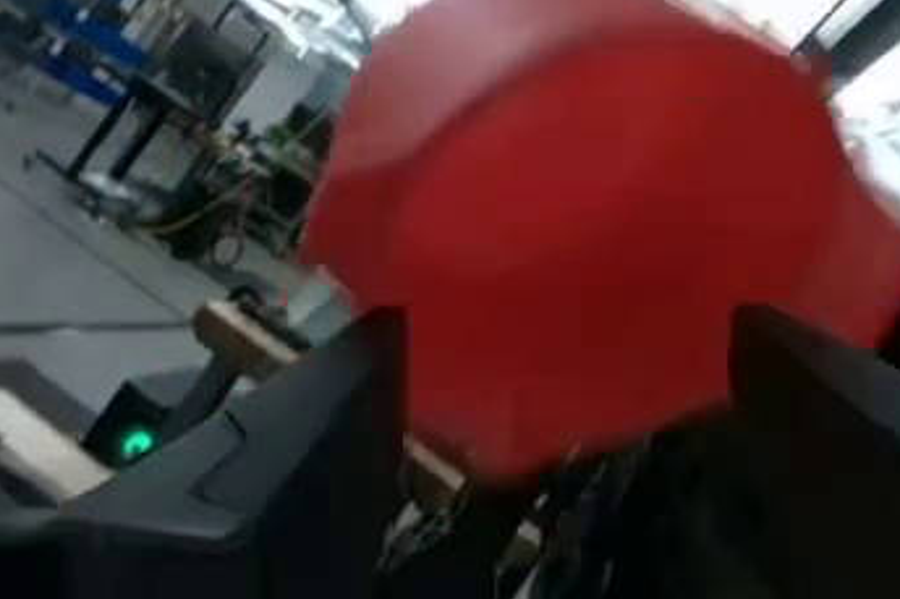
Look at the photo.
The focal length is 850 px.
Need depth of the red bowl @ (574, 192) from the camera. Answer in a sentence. It's 4.7 inches away.
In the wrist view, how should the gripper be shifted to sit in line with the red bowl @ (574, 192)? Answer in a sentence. Slide 0.0 inches to the left and 0.6 inches up.
